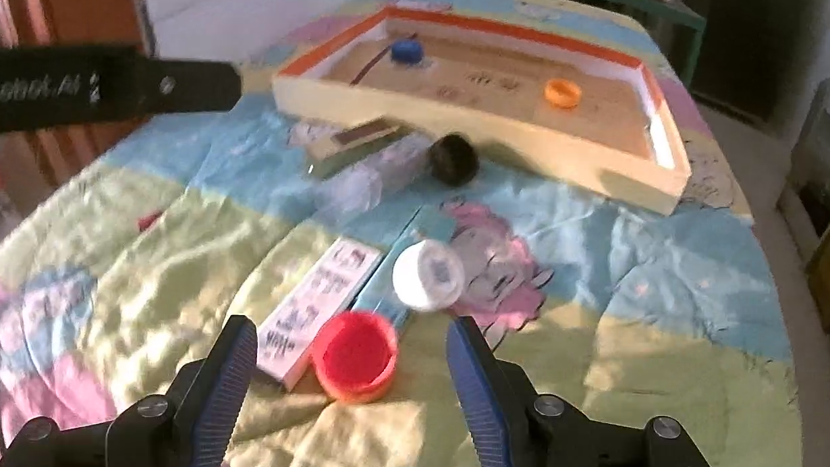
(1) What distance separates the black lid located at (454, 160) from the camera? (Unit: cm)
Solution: Maybe 23.5 cm.
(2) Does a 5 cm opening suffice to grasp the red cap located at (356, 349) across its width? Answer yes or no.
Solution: Yes.
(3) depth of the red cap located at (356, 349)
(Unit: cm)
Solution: That's 14.6 cm.
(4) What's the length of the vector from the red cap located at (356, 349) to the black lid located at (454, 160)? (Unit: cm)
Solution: Around 13.3 cm, point to point.
